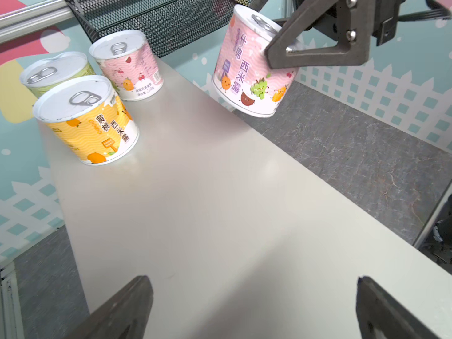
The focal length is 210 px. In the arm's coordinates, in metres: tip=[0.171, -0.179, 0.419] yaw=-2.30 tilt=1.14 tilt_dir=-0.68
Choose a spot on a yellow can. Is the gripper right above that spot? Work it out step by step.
Yellow can: at (80, 109)
Spot straight below the gripper: (258, 310)
Gap right in the picture ≈ -0.168 m
Gap up in the picture ≈ 0.154 m
Picture right, in the arm's axes = (cos(yaw), sin(yaw)) = (cos(-2.30), sin(-2.30)) = (-0.666, -0.746)
Picture up, in the arm's axes = (-sin(yaw), cos(yaw)) = (0.746, -0.666)
Move = gap right * picture right + gap up * picture up = -0.168 * (-0.666, -0.746) + 0.154 * (0.746, -0.666) = (0.227, 0.023) m
New position = tip + move = (0.171, -0.179) + (0.227, 0.023) = (0.398, -0.156) m
Length of the move = sqrt(0.227^2 + 0.023^2) = 0.228 m
Lined up (within 0.02 m)? 0.228 >= 0.02, so no
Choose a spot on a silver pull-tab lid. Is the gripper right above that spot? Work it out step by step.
Silver pull-tab lid: at (49, 71)
Spot straight below the gripper: (258, 310)
Gap right in the picture ≈ -0.248 m
Gap up in the picture ≈ 0.233 m
Picture right, in the arm's axes = (cos(yaw), sin(yaw)) = (cos(-2.30), sin(-2.30)) = (-0.666, -0.746)
Picture up, in the arm's axes = (-sin(yaw), cos(yaw)) = (0.746, -0.666)
Move = gap right * picture right + gap up * picture up = -0.248 * (-0.666, -0.746) + 0.233 * (0.746, -0.666) = (0.339, 0.030) m
New position = tip + move = (0.171, -0.179) + (0.339, 0.030) = (0.510, -0.149) m
Length of the move = sqrt(0.339^2 + 0.030^2) = 0.340 m
Lined up (within 0.02 m)? 0.340 >= 0.02, so no
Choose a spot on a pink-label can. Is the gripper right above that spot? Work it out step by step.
Pink-label can: at (252, 86)
Spot straight below the gripper: (258, 310)
Gap right in the picture ≈ 0.003 m
Gap up in the picture ≈ 0.146 m
Picture right, in the arm's axes = (cos(yaw), sin(yaw)) = (cos(-2.30), sin(-2.30)) = (-0.666, -0.746)
Picture up, in the arm's axes = (-sin(yaw), cos(yaw)) = (0.746, -0.666)
Move = gap right * picture right + gap up * picture up = 0.003 * (-0.666, -0.746) + 0.146 * (0.746, -0.666) = (0.107, -0.099) m
New position = tip + move = (0.171, -0.179) + (0.107, -0.099) = (0.278, -0.278) m
Length of the move = sqrt(0.107^2 + (-0.099)^2) = 0.146 m
Lined up (within 0.02 m)? 0.146 >= 0.02, so no
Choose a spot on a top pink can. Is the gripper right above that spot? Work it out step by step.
Top pink can: at (121, 51)
Spot straight below the gripper: (258, 310)
Gap right in the picture ≈ -0.168 m
Gap up in the picture ≈ 0.267 m
Picture right, in the arm's axes = (cos(yaw), sin(yaw)) = (cos(-2.30), sin(-2.30)) = (-0.666, -0.746)
Picture up, in the arm's axes = (-sin(yaw), cos(yaw)) = (0.746, -0.666)
Move = gap right * picture right + gap up * picture up = -0.168 * (-0.666, -0.746) + 0.267 * (0.746, -0.666) = (0.311, -0.052) m
New position = tip + move = (0.171, -0.179) + (0.311, -0.052) = (0.482, -0.231) m
Length of the move = sqrt(0.311^2 + (-0.052)^2) = 0.315 m
Lined up (within 0.02 m)? 0.315 >= 0.02, so no
